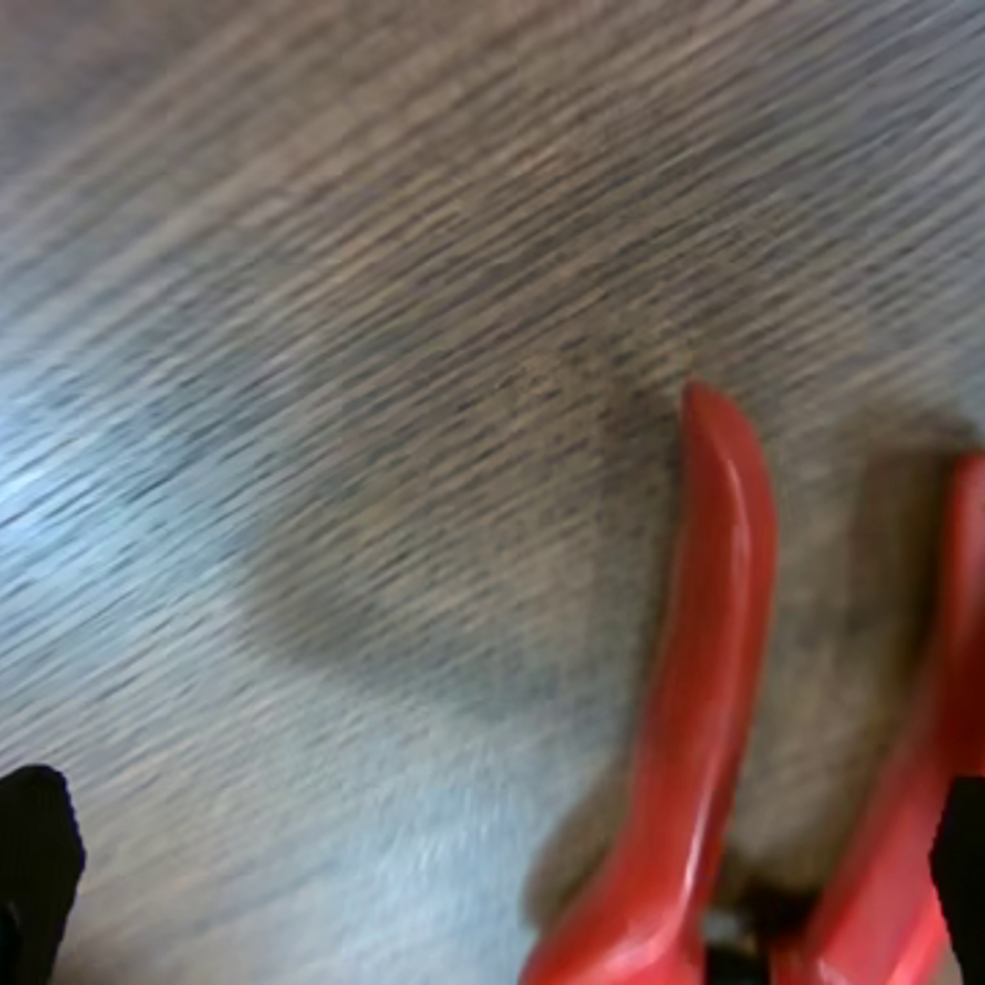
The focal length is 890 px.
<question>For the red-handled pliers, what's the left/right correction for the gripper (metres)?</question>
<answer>Right: 0.015 metres.</answer>
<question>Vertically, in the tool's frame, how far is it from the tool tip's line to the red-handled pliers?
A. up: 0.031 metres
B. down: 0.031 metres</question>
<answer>B.</answer>
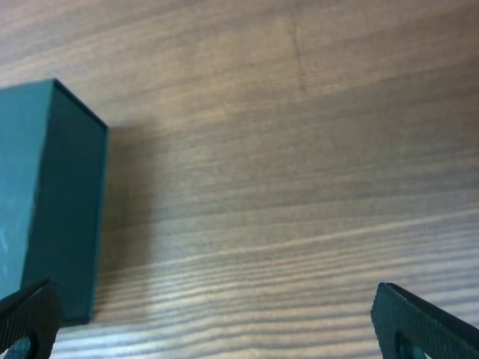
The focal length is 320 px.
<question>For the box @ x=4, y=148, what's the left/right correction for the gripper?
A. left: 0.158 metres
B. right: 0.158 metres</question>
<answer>A.</answer>
